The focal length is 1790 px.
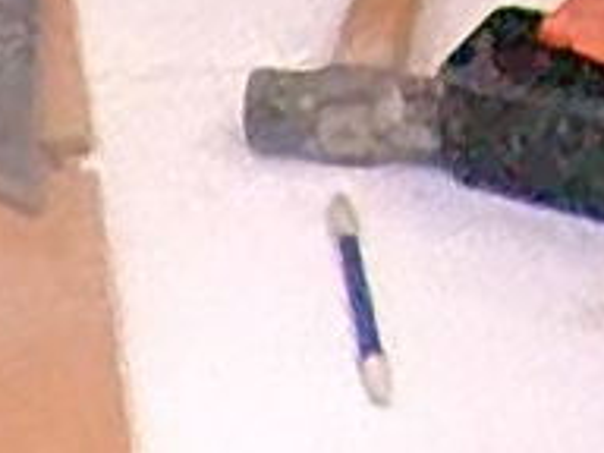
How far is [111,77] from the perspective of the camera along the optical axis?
94.8cm

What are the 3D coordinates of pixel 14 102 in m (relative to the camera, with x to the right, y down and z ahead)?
(-0.143, -0.062, 0.887)

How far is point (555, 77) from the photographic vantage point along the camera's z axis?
0.852m

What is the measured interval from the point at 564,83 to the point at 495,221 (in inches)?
2.93

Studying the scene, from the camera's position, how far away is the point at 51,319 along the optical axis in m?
0.732

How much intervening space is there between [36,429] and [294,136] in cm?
23.5

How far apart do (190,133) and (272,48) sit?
6.3 cm

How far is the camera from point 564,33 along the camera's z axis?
2.728ft

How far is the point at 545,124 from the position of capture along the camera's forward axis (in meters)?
0.863

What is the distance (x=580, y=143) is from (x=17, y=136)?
10.66 inches

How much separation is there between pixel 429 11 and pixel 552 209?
144 mm

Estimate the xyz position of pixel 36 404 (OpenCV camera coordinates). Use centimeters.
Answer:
(-10.4, 6.9, 69.3)

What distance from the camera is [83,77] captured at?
90.9 cm

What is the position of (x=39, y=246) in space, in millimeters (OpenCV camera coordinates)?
(-116, 9, 784)

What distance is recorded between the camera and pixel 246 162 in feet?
2.878

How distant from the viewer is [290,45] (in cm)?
93.1

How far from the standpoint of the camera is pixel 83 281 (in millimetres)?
755
